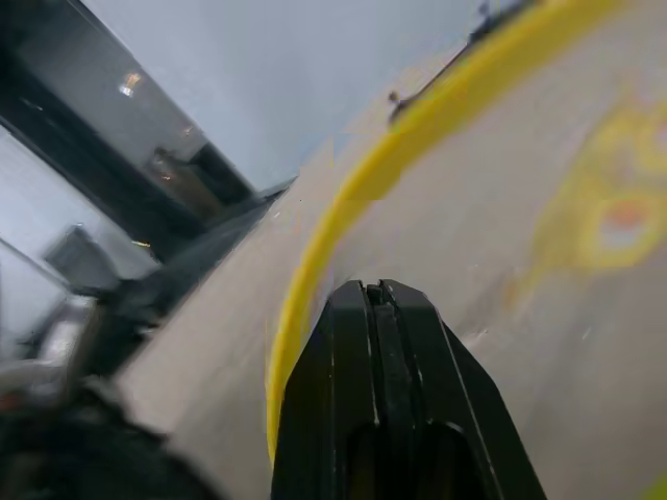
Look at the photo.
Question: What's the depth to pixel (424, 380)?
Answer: Approximately 6.3 cm.

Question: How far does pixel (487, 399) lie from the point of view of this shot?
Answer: Roughly 6.0 cm from the viewpoint.

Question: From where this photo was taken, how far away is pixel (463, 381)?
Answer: 6.3 cm or so.

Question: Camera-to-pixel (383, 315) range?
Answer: Looks like 7.2 cm.

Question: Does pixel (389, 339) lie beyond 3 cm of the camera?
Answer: yes

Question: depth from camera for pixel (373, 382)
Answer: Depth: 6.3 cm.

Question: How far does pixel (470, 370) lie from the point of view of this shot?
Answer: Maybe 6.5 cm.

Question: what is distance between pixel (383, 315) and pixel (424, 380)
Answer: Roughly 1.4 cm.

